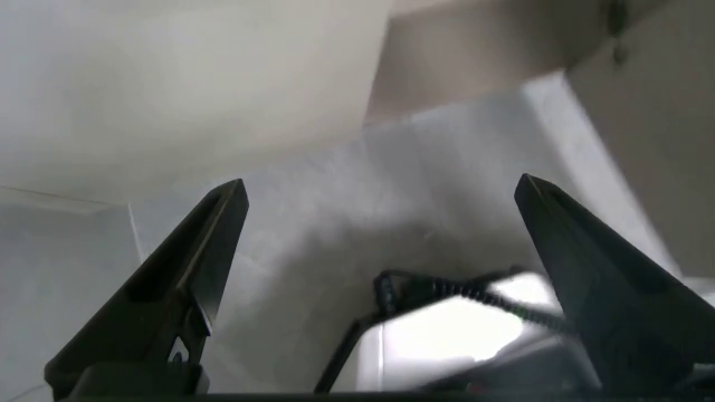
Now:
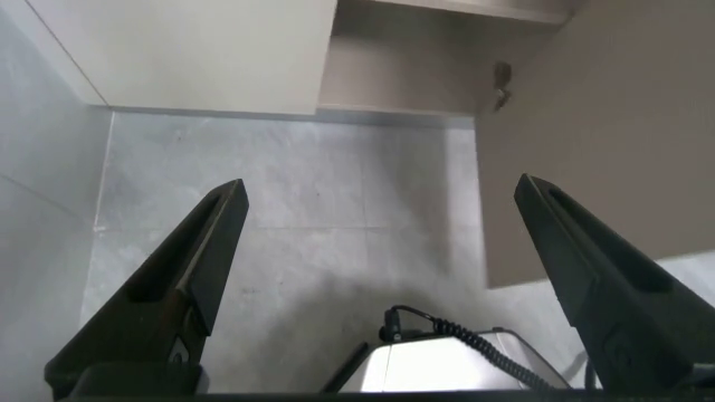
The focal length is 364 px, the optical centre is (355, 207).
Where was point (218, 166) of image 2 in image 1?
[257, 227]
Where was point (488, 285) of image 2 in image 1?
hidden
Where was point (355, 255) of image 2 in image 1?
hidden
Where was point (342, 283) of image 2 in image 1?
hidden
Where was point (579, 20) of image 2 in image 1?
out of view
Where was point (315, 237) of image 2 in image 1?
hidden
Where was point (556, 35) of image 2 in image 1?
out of view
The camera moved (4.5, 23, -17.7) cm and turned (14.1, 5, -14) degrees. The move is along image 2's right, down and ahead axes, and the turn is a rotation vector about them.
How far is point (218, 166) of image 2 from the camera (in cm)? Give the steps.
Match in image 1: (257, 227)
Lens distortion: small
Corrected for the turn = (257, 227) rotated by (-14.1, -5, 14) degrees = (204, 290)
Disparity in y = 290 - 166 = 124 px
Pixels from centre = 290 - 207 = 83 px
Depth = (focal length * move down - pixels from centre * move ahead) / disparity = (364 * 23 - 83 * (-17.7)) / 124 = (8372 - (-1469.1)) / 124 = 9841.1 / 124 = 79.4 cm
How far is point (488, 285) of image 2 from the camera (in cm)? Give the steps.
Match in image 1: hidden, so can't triangulate
Estimated depth ≈ 80.9 cm
